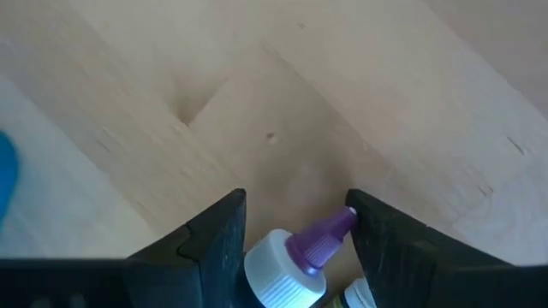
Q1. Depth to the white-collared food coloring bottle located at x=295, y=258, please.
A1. 8.1 centimetres

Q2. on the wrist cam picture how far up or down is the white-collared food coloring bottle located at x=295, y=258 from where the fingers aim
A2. 0.2 centimetres down

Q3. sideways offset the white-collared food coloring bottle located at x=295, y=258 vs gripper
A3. 0.4 centimetres left

